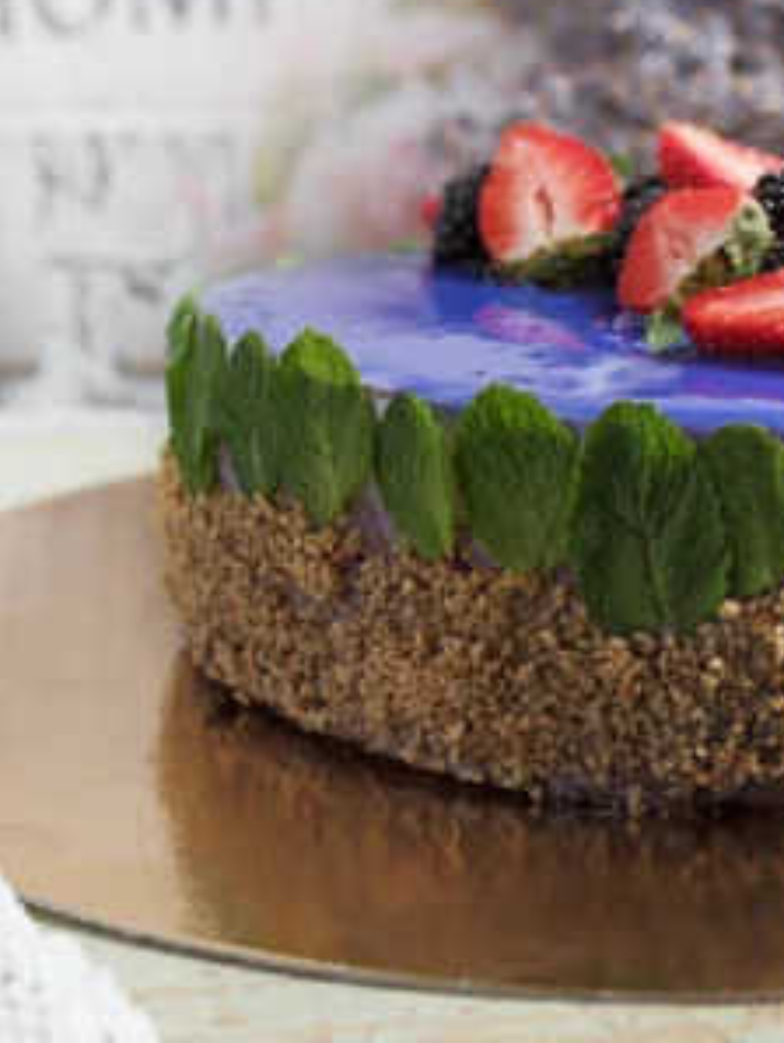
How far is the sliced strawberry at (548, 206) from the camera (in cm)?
90.6
